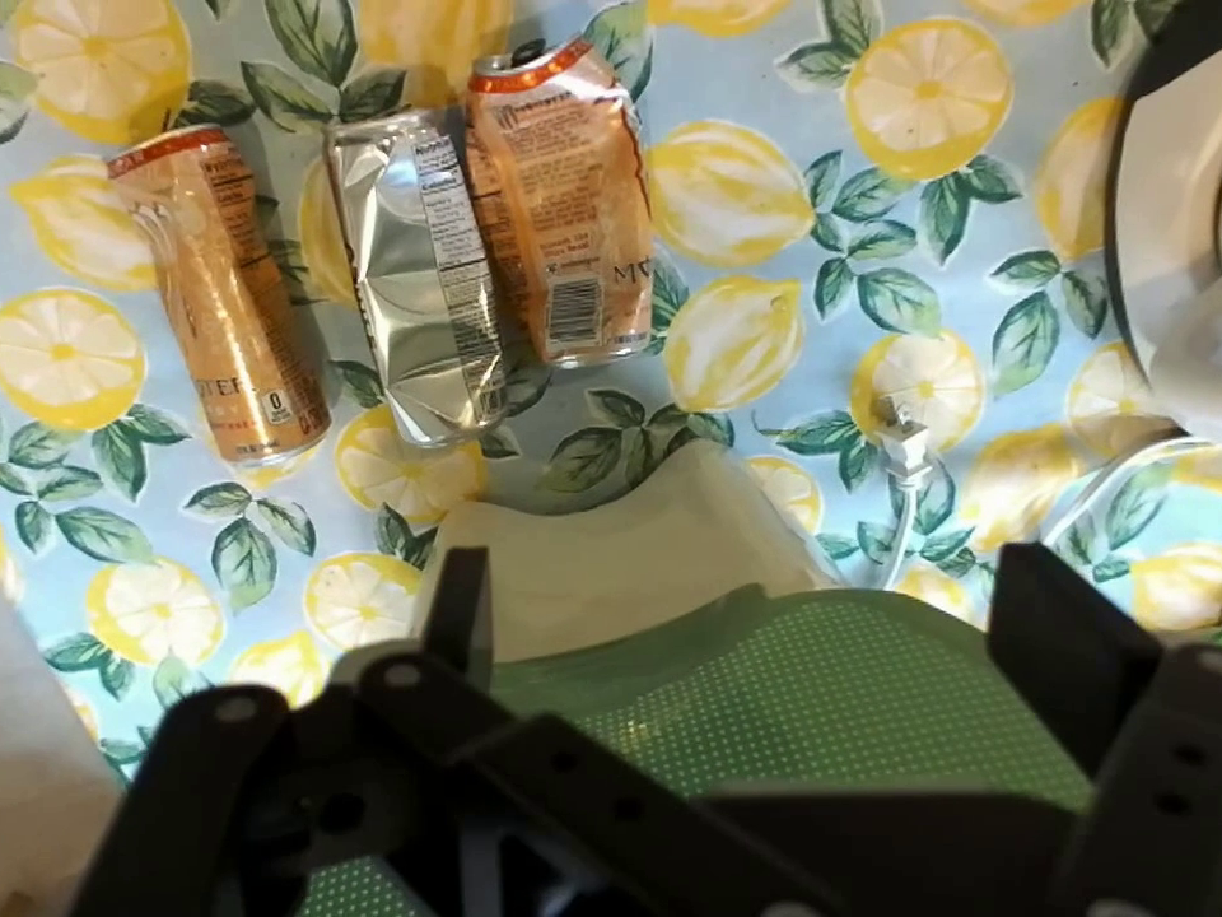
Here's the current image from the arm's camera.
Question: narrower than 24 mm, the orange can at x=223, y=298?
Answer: no

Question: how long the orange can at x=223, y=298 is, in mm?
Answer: about 152 mm

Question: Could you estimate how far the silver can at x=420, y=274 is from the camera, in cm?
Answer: about 43.7 cm

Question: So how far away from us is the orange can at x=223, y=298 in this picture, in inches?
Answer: about 16.8 in

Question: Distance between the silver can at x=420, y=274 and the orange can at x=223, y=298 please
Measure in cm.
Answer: about 9.0 cm

